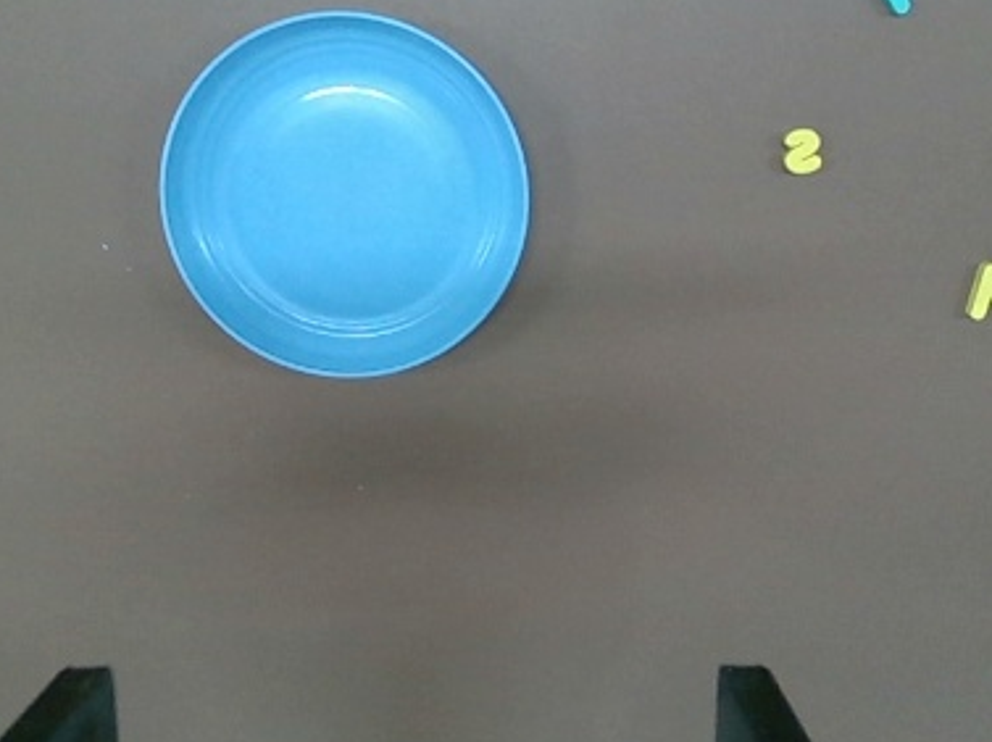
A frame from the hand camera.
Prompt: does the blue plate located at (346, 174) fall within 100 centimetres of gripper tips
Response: yes

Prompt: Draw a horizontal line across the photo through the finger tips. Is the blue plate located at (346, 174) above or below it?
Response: above

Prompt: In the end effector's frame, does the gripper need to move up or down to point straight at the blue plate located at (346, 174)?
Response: up

